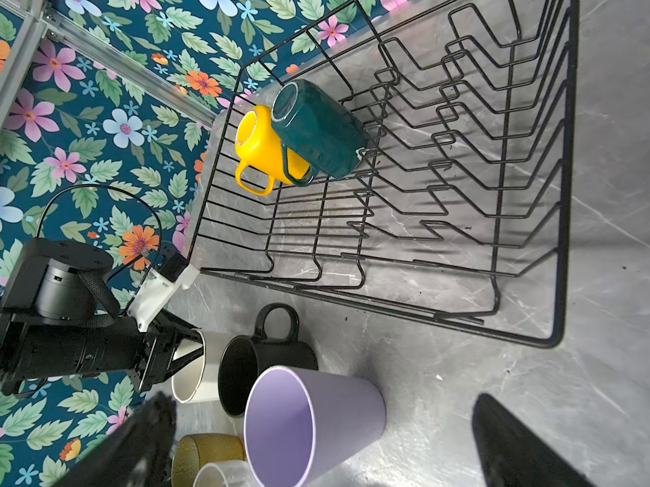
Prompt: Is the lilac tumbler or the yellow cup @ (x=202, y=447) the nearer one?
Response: The lilac tumbler

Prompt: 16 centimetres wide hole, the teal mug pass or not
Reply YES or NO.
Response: YES

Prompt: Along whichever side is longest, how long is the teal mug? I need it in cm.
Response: Approx. 12 centimetres

